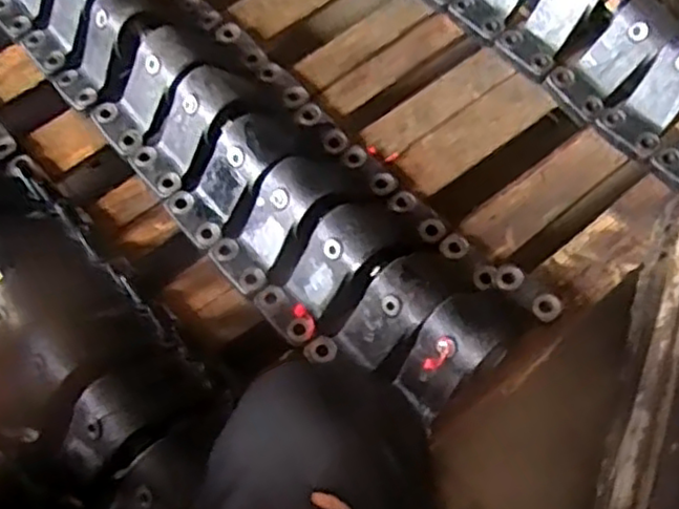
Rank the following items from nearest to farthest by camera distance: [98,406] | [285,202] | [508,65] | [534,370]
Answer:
[98,406]
[285,202]
[534,370]
[508,65]

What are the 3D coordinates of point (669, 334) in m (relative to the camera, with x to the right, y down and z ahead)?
(0.291, 0.071, 0.627)

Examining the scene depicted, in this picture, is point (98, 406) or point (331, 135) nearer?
point (98, 406)

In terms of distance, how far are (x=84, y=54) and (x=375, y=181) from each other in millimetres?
416

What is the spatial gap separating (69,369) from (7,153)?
350 millimetres

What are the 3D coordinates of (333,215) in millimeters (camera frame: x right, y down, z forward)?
(-7, -38, 752)

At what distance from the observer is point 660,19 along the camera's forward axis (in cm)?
88.2

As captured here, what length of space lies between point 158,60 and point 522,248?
47.4 cm

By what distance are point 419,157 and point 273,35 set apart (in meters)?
0.292

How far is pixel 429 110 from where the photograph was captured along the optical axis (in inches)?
37.19

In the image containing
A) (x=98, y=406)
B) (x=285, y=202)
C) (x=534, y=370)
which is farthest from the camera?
(x=534, y=370)

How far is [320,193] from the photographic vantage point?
2.523ft

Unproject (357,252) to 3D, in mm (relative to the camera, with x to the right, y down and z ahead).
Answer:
(18, 0, 739)

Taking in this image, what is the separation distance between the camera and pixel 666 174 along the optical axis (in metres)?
0.852

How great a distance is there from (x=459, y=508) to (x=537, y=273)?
28.4 cm

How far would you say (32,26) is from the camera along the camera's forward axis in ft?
3.298

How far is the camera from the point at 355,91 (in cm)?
96.0

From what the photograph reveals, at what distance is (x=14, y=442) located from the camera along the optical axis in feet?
2.313

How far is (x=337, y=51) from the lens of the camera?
97.5 cm

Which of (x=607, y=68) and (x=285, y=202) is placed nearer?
(x=285, y=202)

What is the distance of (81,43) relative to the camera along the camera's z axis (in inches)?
37.78

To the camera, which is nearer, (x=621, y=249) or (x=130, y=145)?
(x=621, y=249)

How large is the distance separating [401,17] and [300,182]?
0.358 meters
